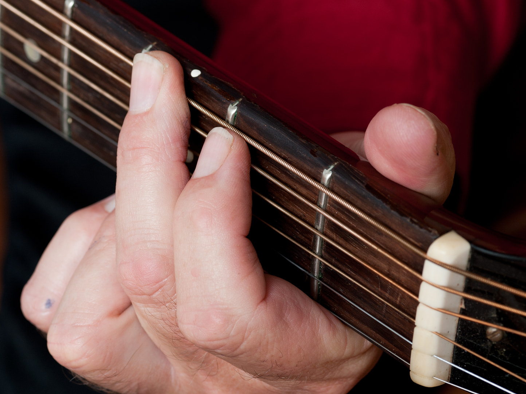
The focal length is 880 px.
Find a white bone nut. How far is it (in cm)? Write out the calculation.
Position in the image: (434, 318)
Endpoints: (425, 386), (452, 231)
Span in pixels = sqrt((452 - 425)^2 + (386 - 231)^2) = 157 px
Real span: about 4.2 cm
Distance from the camera = focal length * real span / span in pixels = 880 * 4.2 / 157 = 23.5 cm
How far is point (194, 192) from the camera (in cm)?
24.6
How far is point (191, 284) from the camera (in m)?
0.25
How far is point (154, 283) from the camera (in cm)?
26.1
